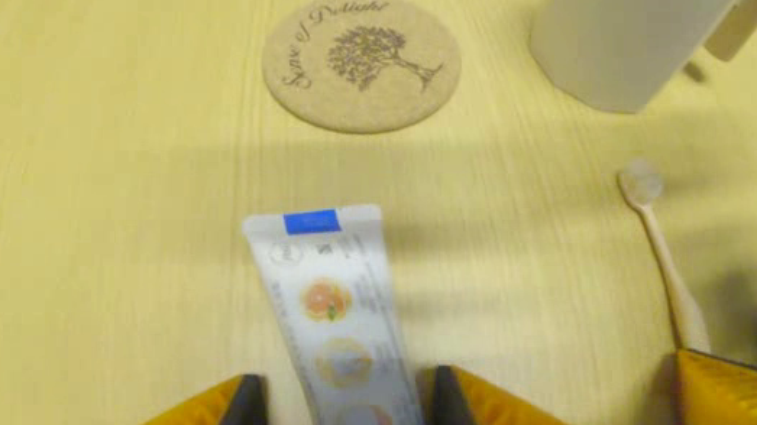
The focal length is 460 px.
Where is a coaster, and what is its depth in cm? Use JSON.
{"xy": [362, 57], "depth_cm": 22.0}
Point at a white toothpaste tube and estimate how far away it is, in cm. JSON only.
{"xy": [317, 247], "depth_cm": 17.4}
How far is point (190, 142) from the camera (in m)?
0.201
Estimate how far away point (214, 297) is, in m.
0.169
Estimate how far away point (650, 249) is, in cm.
17.3
